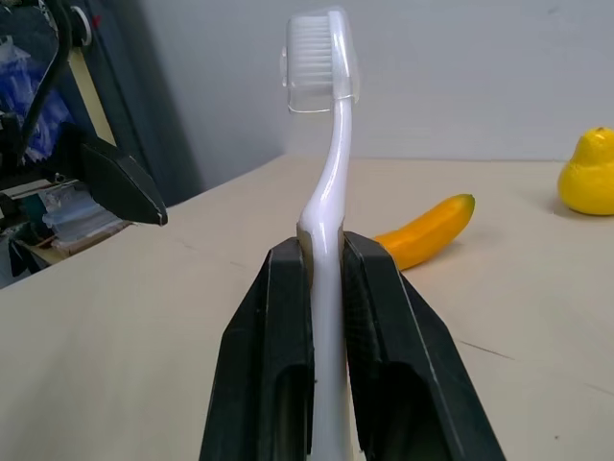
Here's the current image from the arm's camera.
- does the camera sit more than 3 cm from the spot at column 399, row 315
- yes
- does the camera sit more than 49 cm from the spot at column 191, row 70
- yes
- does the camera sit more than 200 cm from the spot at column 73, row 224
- no
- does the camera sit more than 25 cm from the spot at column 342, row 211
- no
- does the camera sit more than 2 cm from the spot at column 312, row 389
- yes
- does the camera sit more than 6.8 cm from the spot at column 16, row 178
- yes
